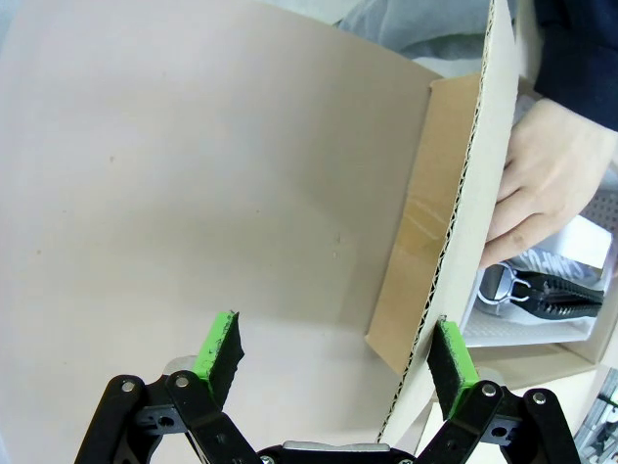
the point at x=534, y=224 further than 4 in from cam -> yes
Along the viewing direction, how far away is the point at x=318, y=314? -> 30.9 cm
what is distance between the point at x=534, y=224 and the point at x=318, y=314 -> 19.5 cm
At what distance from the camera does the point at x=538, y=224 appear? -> 22.3 cm
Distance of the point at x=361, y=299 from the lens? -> 32.0 cm
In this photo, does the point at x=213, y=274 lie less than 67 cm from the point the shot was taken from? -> yes
